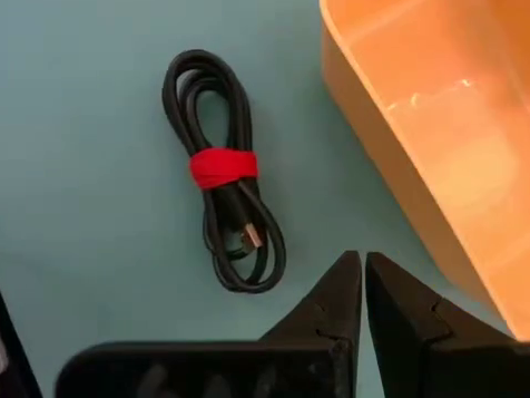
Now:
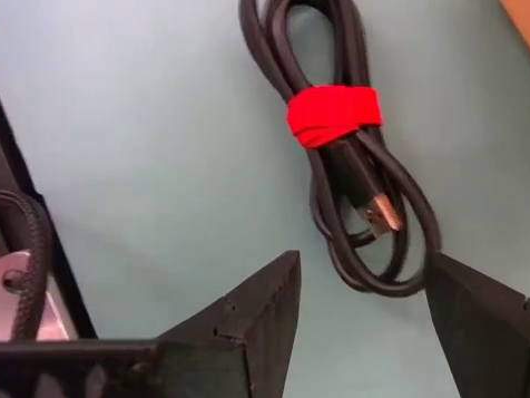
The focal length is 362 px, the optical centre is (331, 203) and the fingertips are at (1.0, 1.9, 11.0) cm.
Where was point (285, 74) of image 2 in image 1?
[192, 138]
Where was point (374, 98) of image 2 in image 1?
[253, 159]
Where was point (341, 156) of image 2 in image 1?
[226, 197]
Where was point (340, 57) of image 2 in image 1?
[232, 128]
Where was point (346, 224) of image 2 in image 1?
[225, 244]
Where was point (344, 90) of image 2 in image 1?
[232, 153]
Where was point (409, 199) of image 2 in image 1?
[267, 226]
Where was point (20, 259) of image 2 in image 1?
out of view
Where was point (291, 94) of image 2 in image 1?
[194, 151]
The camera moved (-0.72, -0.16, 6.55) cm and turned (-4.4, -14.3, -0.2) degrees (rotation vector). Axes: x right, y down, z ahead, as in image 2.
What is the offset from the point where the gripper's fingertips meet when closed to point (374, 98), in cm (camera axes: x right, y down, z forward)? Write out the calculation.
Match in image 1: (253, 159)
Lens distortion: small
Without the rotation = (253, 159) rotated by (4.4, 14.3, 0.2) degrees = (344, 132)
Parallax in y = 132 − 98 = 34 px
Pixels from centre = 132 − 203 = -71 px
Depth = (focal length × move down − pixels from centre × move ahead) ÷ parallax = (362 × (-0.16) − (-71) × 6.55) ÷ 34 = (-57.92 − (-465.05)) ÷ 34 = 407.13 ÷ 34 = 12.0 cm
Right of the camera = (x − centre x) × depth ÷ focal length = (374 − 331) × 12.0 ÷ 362 = 1.4 cm
Down from the camera = (y − centre y) × depth ÷ focal length = (98 − 203) × 12.0 ÷ 362 = -3.5 cm
From the fingertips = (right, down, depth) − fingertips = (1.4, -3.5, 12.0) − (1.0, 1.9, 11.0) = (0.4, -5.4, 1.0) cm
Would closing now pinch that exact spot? no
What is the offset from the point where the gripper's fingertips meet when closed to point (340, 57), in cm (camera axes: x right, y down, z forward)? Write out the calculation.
Match in image 1: (232, 128)
Lens distortion: small
Without the rotation = (232, 128) rotated by (4.4, 14.3, 0.2) degrees = (324, 101)
Parallax in y = 101 − 57 = 44 px
Pixels from centre = 101 − 203 = -102 px
Depth = (focal length × move down − pixels from centre × move ahead) ÷ parallax = (362 × (-0.16) − (-102) × 6.55) ÷ 44 = (-57.92 − (-668.1)) ÷ 44 = 610.18 ÷ 44 = 13.9 cm
Right of the camera = (x − centre x) × depth ÷ focal length = (340 − 331) × 13.9 ÷ 362 = 0.3 cm
Down from the camera = (y − centre y) × depth ÷ focal length = (57 − 203) × 13.9 ÷ 362 = -5.6 cm
From the fingertips = (right, down, depth) − fingertips = (0.3, -5.6, 13.9) − (1.0, 1.9, 11.0) = (-0.7, -7.5, 2.9) cm
Would closing now pinch that exact spot? no
